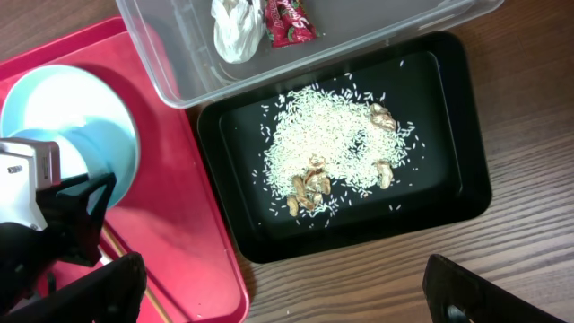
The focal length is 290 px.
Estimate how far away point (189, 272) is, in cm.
38.6
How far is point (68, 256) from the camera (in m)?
0.27
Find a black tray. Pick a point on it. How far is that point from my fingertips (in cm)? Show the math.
Where the fingertips would meet: at (283, 267), depth ≈ 9.5 cm
Black tray: at (425, 85), depth ≈ 30.6 cm
Forward = object depth - fingertip depth = 30.6 - 9.5 = 21.1 cm
Right of the fingertips ≈ 15.0 cm
Down from the fingertips ≈ -11.4 cm
Total distance = √(forward² + right² + down²) = √(21.1² + 15.0² + (-11.4)²) = 28.3 cm
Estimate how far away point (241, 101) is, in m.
0.33
